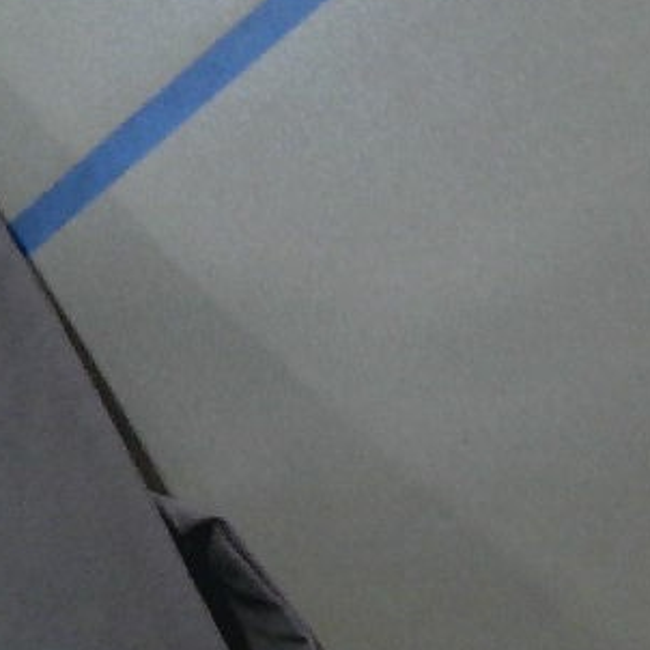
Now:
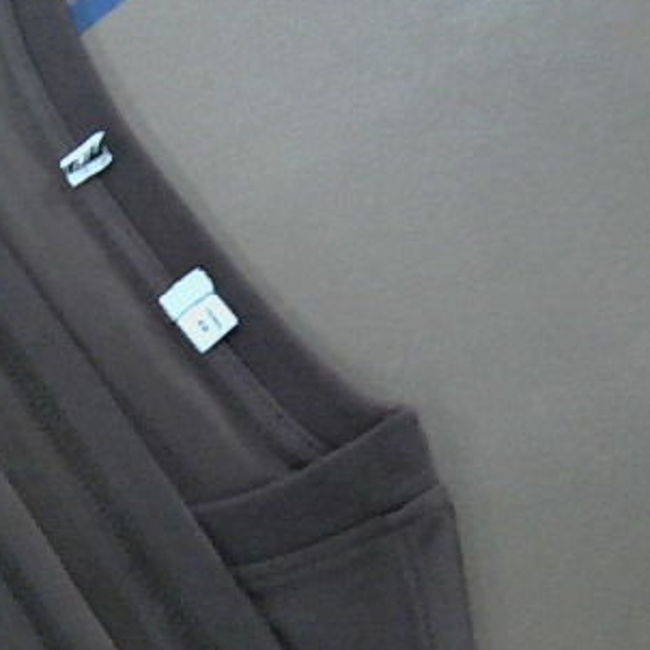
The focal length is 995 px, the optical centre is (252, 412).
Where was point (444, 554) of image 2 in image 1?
out of view
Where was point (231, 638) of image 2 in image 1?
out of view
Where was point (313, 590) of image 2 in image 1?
out of view
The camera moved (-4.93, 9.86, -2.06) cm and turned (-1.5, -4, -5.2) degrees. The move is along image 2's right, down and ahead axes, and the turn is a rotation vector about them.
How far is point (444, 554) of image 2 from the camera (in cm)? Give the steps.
In image 1: out of view, so can't triangulate
Depth by eye ≈ 21.9 cm
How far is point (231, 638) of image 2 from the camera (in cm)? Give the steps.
In image 1: out of view, so can't triangulate
Depth by eye ≈ 23.3 cm
